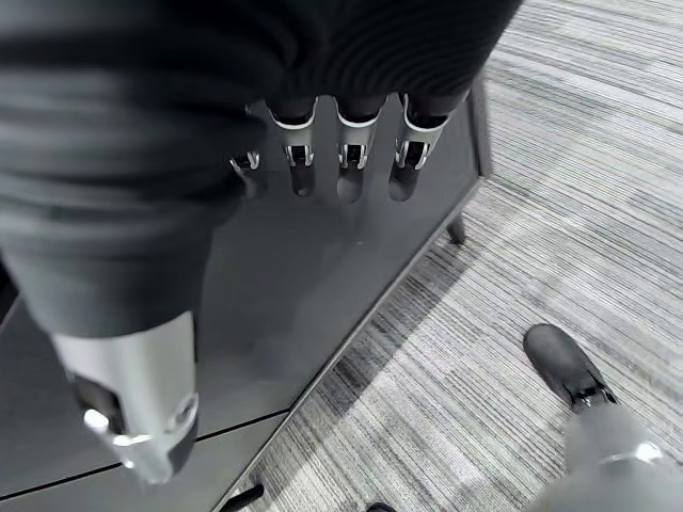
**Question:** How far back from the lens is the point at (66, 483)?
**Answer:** Around 22.2 cm.

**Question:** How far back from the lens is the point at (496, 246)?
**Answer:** Around 58.6 cm.

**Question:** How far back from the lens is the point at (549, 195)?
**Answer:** Around 56.8 cm.

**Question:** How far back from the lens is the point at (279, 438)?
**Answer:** Around 69.6 cm.

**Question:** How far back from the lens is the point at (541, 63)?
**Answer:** Around 63.0 cm.

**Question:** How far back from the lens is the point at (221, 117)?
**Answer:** Around 5.5 cm.

